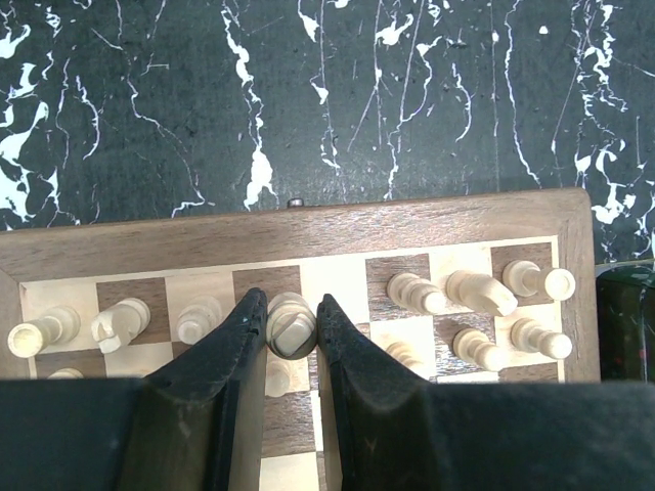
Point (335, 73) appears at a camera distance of 8.9 in.
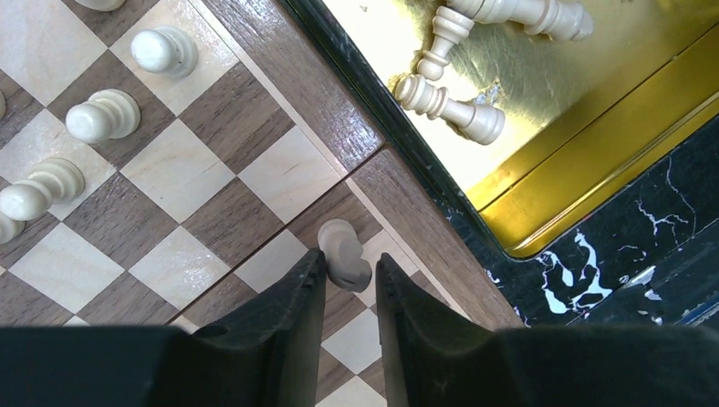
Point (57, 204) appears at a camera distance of 5.6 in.
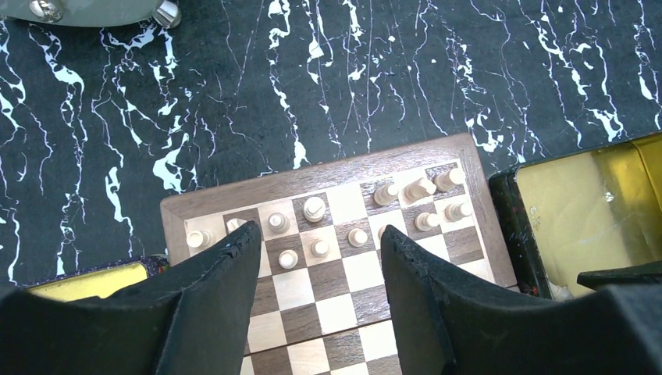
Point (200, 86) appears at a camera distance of 13.1 in.
